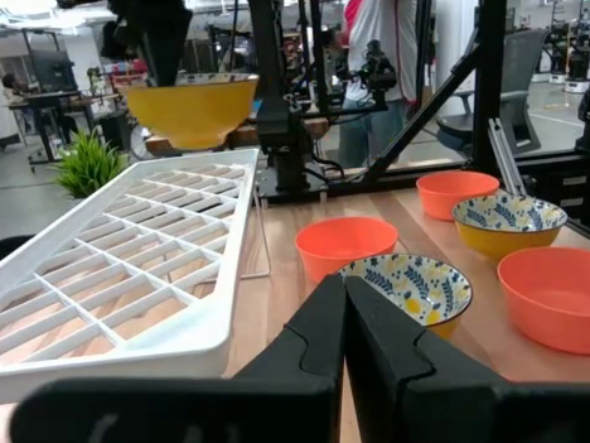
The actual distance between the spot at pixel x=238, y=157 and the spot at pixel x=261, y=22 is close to 14.5 in.
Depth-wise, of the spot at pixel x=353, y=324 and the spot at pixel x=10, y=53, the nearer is the spot at pixel x=353, y=324.
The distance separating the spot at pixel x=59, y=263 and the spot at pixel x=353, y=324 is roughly 8.5 in.
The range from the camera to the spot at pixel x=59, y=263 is 9.5 in.
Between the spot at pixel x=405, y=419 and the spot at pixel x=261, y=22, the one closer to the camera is the spot at pixel x=405, y=419.
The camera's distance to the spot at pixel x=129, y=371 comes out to 5.3 in.
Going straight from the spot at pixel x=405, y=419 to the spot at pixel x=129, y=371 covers 4.1 in.
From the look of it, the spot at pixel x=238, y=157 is 15.7 in from the camera.
